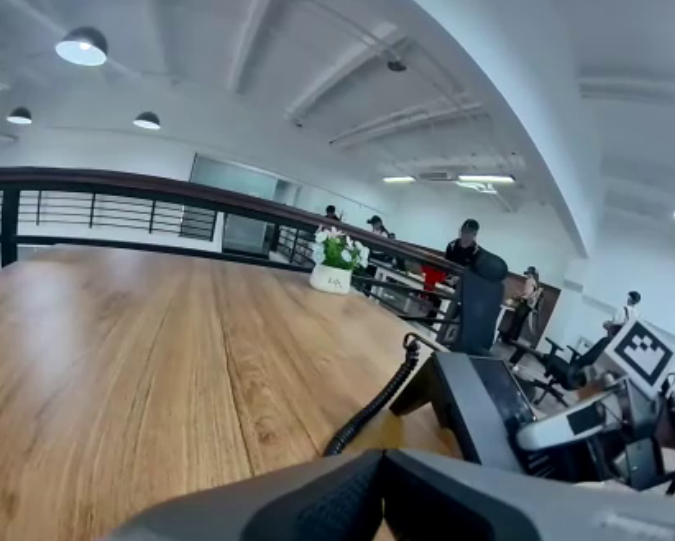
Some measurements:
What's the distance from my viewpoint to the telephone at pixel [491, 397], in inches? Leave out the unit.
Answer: 7
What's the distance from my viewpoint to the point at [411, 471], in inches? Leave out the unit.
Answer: 3
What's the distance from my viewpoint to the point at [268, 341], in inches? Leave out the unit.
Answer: 14
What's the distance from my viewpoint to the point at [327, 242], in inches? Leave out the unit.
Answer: 28
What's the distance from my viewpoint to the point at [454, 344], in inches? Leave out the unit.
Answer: 49
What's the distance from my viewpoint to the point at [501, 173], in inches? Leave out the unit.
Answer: 141
